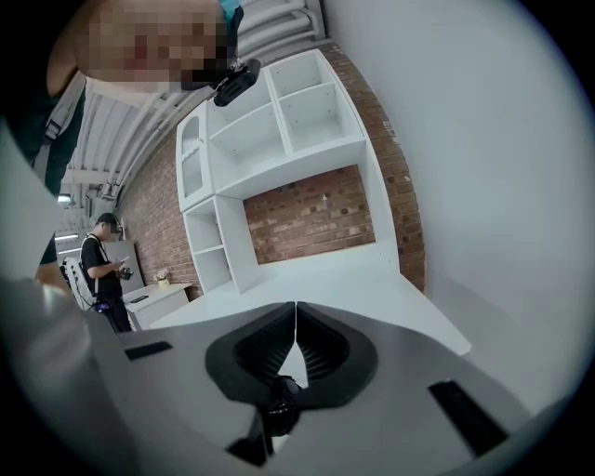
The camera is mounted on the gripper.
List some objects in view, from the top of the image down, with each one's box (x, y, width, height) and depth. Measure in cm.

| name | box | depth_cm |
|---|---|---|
| white shelf cabinet | [177, 50, 221, 243] | 62.7 |
| white desk | [151, 244, 319, 111] | 50.3 |

